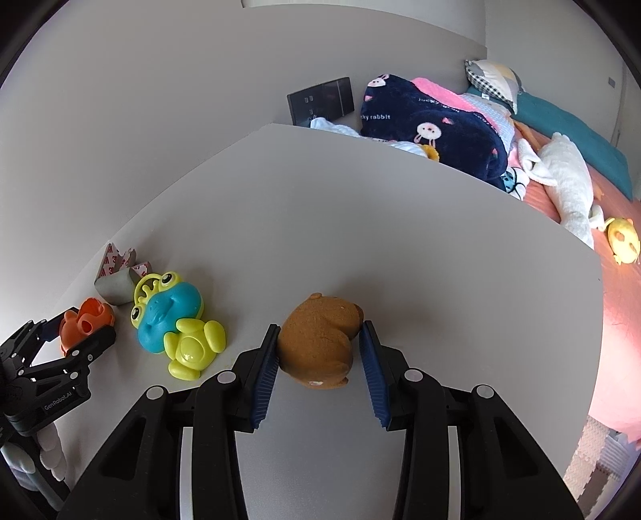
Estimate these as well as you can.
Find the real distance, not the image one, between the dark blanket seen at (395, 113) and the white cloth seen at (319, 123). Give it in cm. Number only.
14.2
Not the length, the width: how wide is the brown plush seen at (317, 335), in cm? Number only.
3.2
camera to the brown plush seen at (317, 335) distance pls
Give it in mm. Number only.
102
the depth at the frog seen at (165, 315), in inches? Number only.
4.9
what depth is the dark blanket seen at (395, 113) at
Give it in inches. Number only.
14.6
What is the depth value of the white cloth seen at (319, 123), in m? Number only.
0.397
